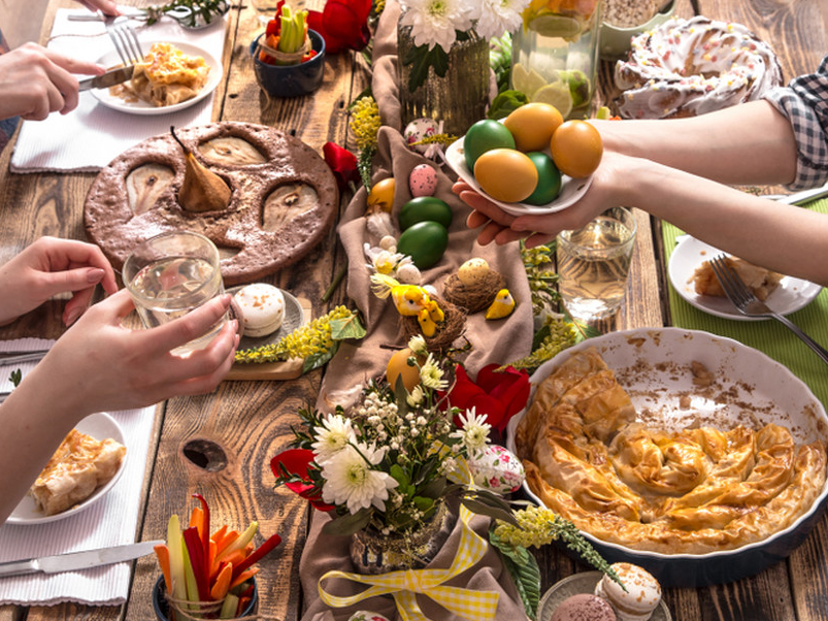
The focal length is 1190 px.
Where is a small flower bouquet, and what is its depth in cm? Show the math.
Location: (391, 455)
Edge pixels: (277, 480), (488, 432)
Size in pixels = √((488 - 277)² + (480 - 432)²) = 216 px
Physical size ≈ 17.9 cm
Distance from the camera = focal length × physical size / size in pixels = 1190 × 17.9 / 216 = 98.6 cm
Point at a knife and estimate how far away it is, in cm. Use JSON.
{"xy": [57, 562], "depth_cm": 112.9}
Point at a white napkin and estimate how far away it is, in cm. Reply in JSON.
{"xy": [36, 536], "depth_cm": 117.1}
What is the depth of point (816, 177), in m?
1.50
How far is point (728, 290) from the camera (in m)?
1.36
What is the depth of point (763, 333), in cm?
134.4
